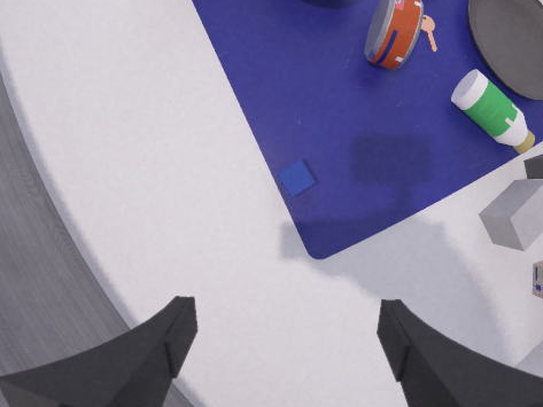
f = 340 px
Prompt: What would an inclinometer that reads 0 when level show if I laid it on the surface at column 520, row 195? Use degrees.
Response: 90 degrees

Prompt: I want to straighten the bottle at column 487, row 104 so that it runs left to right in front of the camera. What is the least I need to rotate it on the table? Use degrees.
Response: 34 degrees

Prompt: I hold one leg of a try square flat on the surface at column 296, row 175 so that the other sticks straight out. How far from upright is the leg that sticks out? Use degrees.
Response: 0 degrees

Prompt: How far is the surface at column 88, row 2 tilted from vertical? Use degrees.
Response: 90 degrees

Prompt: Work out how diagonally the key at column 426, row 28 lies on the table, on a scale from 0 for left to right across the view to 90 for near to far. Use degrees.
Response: 70 degrees

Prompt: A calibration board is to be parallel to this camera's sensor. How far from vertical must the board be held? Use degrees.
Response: 87 degrees

